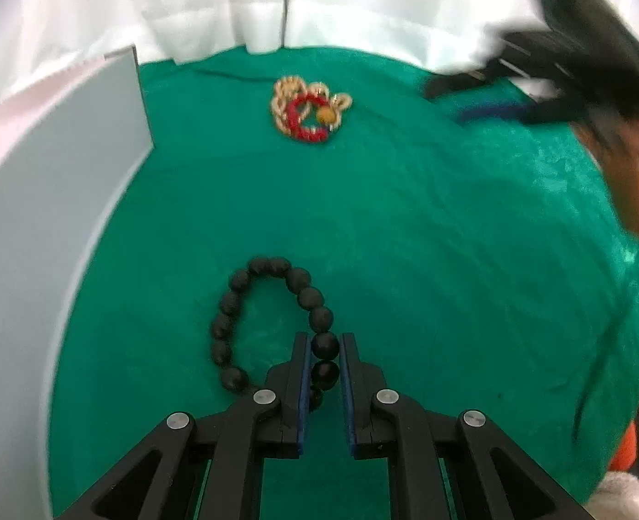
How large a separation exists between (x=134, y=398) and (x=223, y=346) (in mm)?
61

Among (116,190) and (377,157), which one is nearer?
(116,190)

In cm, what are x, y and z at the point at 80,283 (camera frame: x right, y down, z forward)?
(-15.7, 1.4, 13.4)

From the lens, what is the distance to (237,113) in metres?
0.241

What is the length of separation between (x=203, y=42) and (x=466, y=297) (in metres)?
0.468

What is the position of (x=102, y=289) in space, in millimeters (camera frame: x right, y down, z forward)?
(-136, 17, 136)

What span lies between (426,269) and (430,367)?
0.065 metres

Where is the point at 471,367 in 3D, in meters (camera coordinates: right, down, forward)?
(0.093, 0.065, 0.144)

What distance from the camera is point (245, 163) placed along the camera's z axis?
204 mm

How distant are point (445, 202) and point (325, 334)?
0.161 m

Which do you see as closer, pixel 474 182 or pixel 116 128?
pixel 116 128

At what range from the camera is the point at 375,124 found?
260 mm

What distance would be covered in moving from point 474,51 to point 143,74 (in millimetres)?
607

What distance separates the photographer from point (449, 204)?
0.214 meters

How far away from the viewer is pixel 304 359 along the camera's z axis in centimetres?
9.5

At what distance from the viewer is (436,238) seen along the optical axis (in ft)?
0.628

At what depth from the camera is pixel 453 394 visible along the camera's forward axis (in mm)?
134

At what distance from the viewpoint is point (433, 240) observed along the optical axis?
0.190m

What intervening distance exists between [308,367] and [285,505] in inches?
3.15

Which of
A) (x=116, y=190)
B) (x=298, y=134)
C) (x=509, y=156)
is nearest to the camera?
(x=116, y=190)

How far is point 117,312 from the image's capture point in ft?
0.432

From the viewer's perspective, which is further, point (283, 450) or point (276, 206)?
point (276, 206)

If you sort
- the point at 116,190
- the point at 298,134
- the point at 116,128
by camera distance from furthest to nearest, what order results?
the point at 298,134 > the point at 116,190 > the point at 116,128
